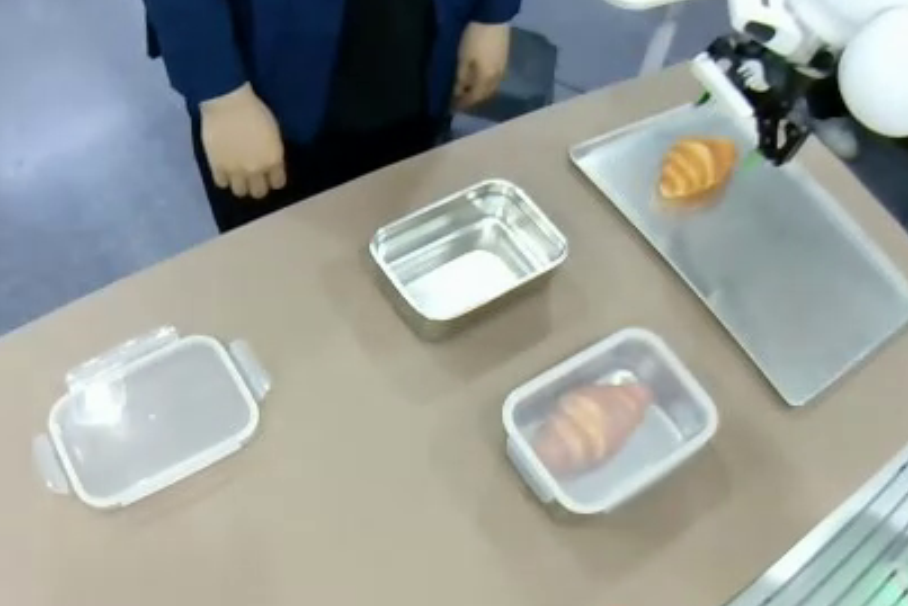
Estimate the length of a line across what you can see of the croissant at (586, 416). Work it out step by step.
Actual size: about 7.3 cm
Endpoints: (565, 395), (619, 449)
Size in the image = sqrt((619 - 565)^2 + (449 - 395)^2) = 76 px
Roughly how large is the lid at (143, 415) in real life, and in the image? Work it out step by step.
Actual size: about 23.2 cm
Endpoints: (40, 467), (256, 359)
Size in the image = sqrt((256 - 40)^2 + (467 - 359)^2) = 241 px
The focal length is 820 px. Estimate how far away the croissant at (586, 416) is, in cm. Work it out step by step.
Depth = focal length * actual size / size in the image = 820 * 7.3 / 76 = 78.8 cm
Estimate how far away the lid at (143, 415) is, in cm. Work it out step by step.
Depth = focal length * actual size / size in the image = 820 * 23.2 / 241 = 78.9 cm
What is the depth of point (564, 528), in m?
0.729
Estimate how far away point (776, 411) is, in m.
0.792
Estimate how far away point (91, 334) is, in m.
0.803
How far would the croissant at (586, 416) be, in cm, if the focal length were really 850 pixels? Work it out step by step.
Depth = focal length * actual size / size in the image = 850 * 7.3 / 76 = 81.6 cm
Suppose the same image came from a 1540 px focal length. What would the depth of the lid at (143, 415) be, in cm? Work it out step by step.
Depth = focal length * actual size / size in the image = 1540 * 23.2 / 241 = 148.2 cm
